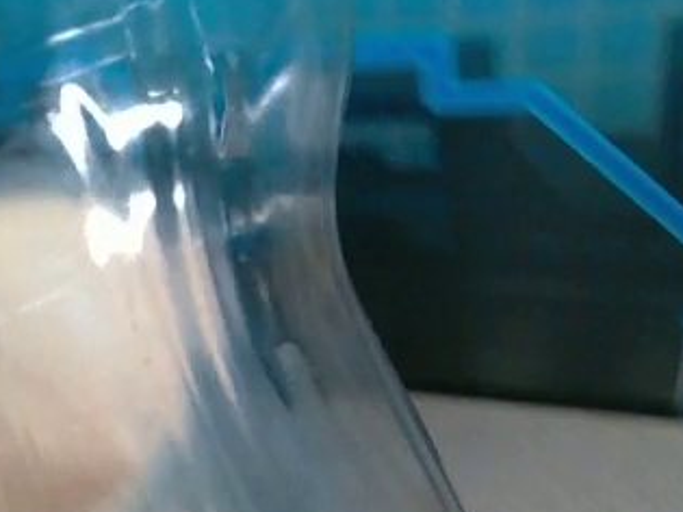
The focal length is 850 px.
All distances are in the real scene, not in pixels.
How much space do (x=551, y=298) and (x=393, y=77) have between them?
0.635ft

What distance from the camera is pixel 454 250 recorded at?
616 mm

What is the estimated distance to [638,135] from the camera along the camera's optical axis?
53.6 cm

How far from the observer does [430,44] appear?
53.5 cm

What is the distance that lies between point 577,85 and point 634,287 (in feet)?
0.49

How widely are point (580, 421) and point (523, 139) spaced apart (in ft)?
0.75

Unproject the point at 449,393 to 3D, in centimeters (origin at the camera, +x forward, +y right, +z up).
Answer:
(69.5, 8.6, -11.2)

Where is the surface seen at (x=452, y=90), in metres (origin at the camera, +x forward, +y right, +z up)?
(0.548, 0.066, 0.100)

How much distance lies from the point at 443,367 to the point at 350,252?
12.5 centimetres

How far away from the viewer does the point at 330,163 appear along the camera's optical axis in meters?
0.60

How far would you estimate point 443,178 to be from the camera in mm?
585

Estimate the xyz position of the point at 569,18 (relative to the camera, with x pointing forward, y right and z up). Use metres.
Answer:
(0.507, 0.123, 0.130)

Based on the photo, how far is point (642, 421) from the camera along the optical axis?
64.9 centimetres

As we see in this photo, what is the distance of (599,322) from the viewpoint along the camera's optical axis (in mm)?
620

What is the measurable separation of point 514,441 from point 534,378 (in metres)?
0.05

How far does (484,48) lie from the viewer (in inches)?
20.77

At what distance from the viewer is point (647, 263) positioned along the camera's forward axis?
585 mm

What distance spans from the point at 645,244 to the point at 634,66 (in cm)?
12.1
